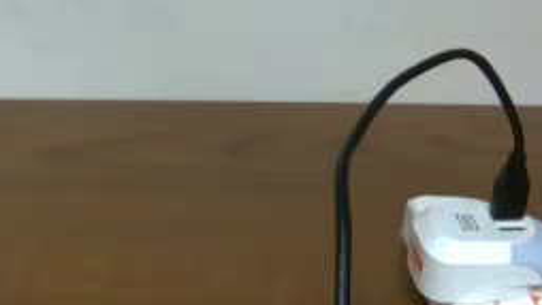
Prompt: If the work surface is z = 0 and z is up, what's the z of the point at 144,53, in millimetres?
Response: 41 mm.

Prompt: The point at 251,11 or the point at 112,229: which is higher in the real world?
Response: The point at 251,11.

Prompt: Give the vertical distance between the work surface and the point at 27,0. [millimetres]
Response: 86 mm.

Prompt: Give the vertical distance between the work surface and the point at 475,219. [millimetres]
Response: 58 mm.

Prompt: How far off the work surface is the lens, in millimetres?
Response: 243 mm.

